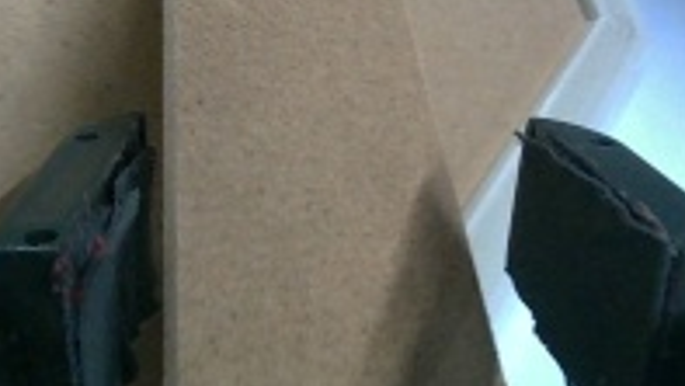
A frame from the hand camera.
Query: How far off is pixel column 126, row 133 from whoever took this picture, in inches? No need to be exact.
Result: 4 in
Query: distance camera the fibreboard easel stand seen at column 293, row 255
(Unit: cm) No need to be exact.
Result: 9 cm
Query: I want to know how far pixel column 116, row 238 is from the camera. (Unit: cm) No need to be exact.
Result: 8 cm
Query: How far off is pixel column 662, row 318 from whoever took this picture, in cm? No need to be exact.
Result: 8 cm
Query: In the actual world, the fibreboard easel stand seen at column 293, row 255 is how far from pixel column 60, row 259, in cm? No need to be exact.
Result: 3 cm
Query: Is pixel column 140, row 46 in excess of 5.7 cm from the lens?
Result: yes
